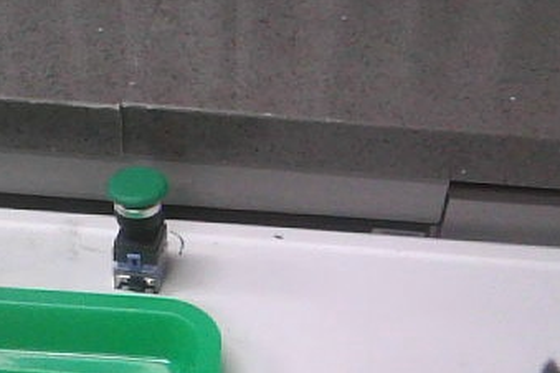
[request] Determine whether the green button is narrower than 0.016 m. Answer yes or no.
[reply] no
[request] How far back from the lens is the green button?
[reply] 0.494 m
